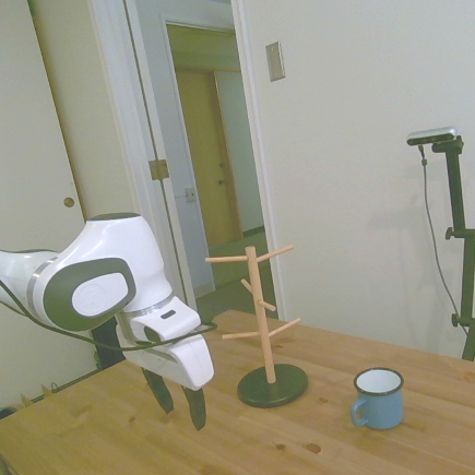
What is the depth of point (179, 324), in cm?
59.4
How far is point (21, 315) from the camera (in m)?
0.592
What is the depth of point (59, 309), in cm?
50.9
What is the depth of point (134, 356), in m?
0.700
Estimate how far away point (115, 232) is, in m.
0.567
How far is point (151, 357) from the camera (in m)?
0.662
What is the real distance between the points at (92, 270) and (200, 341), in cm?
17.4
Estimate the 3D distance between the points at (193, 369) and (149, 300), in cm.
11.4
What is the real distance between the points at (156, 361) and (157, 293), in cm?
11.6
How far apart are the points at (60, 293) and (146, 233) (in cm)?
13.8
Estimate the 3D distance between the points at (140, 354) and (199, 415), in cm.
13.4
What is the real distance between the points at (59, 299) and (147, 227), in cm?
15.1
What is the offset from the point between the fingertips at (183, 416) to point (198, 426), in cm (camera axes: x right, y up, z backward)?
3.2, -0.2, 3.7
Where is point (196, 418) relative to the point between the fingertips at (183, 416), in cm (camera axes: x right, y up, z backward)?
3.0, 1.3, 4.5
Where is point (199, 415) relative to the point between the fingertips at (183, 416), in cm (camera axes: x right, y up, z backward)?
3.4, 1.6, 4.1
